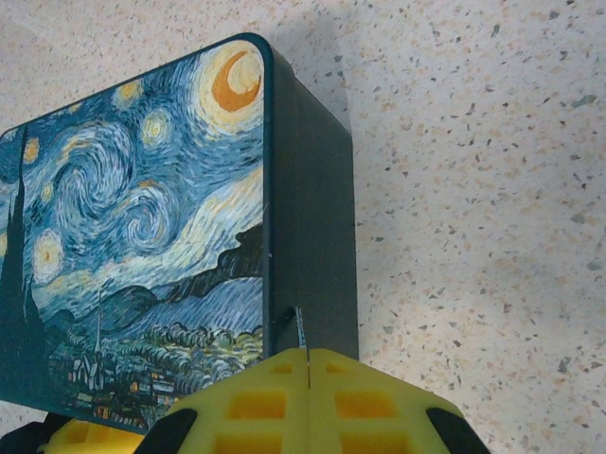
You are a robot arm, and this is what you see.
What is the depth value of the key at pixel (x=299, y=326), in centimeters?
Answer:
I'd say 11.5 centimeters.
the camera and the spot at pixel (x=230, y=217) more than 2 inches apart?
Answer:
Yes
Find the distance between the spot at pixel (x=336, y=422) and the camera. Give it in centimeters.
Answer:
Looks like 6.0 centimeters.
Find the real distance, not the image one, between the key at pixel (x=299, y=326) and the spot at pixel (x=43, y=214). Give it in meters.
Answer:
roughly 0.133 meters
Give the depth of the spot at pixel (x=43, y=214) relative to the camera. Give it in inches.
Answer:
Around 6.6 inches.
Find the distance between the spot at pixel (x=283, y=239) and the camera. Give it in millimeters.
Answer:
Depth: 114 millimeters.
